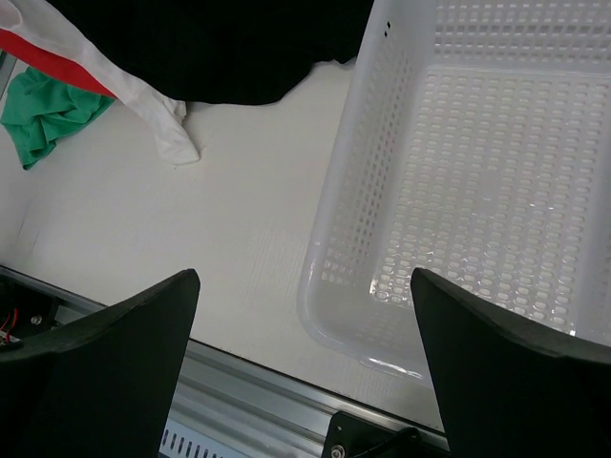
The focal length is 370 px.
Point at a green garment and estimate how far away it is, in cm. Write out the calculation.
Pixel: (45, 109)
Edges: (22, 73), (69, 135)
Size in the image = sqrt((69 - 22)^2 + (135 - 73)^2) = 78 px
Actual size ≈ 12.1 cm
Distance from the camera = focal length * actual size / size in the image = 370 * 12.1 / 78 = 57.4 cm
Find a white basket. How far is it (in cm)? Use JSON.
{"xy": [470, 174], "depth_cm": 37.9}
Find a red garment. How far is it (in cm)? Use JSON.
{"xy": [58, 67], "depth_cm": 48.0}
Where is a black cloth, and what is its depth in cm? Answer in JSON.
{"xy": [213, 52], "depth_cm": 46.6}
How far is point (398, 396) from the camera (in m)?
0.362
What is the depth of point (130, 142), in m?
0.540
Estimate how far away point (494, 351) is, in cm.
8.5
